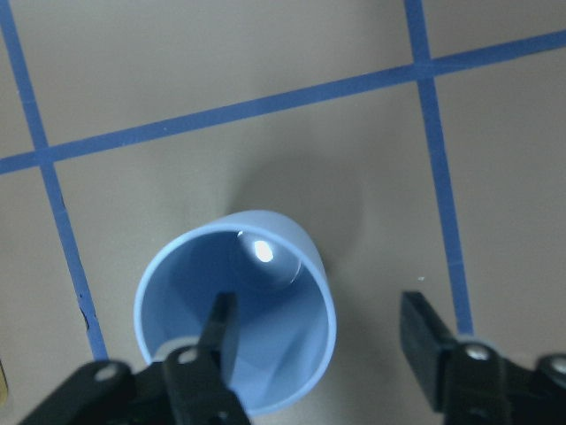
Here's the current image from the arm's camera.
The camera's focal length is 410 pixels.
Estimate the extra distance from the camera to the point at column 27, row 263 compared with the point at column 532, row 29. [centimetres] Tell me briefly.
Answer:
The point at column 27, row 263 is farther by 4.4 centimeters.
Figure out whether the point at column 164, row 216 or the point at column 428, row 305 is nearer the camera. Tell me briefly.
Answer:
the point at column 428, row 305
